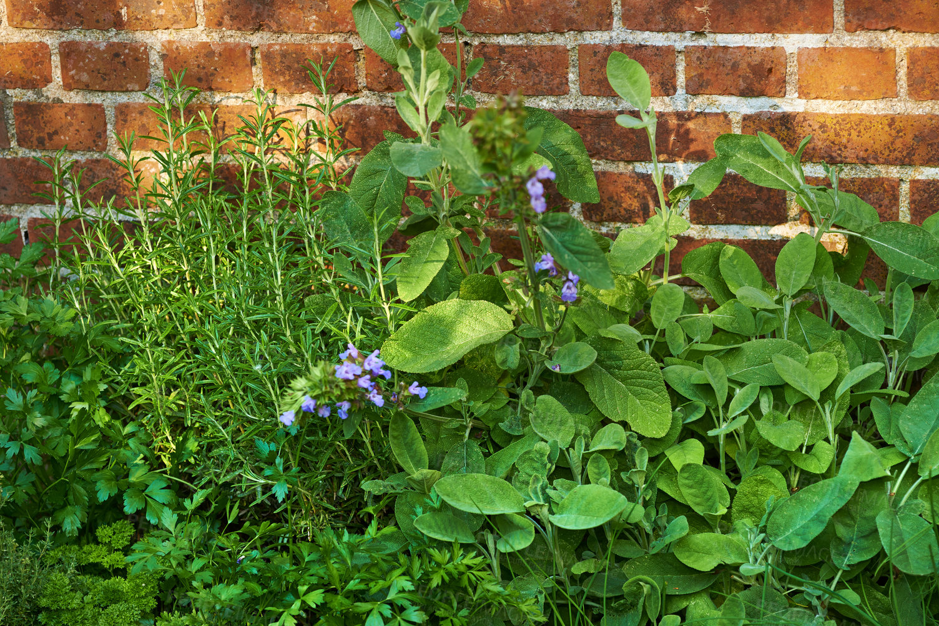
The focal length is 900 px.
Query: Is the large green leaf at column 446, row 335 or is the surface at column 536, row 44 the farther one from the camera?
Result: surface at column 536, row 44
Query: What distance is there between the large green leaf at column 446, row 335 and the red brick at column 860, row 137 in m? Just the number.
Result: 0.504
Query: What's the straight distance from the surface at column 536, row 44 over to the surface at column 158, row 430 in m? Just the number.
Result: 0.561
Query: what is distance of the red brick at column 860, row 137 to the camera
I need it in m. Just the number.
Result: 0.961
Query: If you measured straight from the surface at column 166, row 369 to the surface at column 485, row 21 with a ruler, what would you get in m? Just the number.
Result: 0.494
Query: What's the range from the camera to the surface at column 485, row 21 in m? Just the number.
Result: 0.972
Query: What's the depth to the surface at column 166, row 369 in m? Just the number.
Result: 0.872
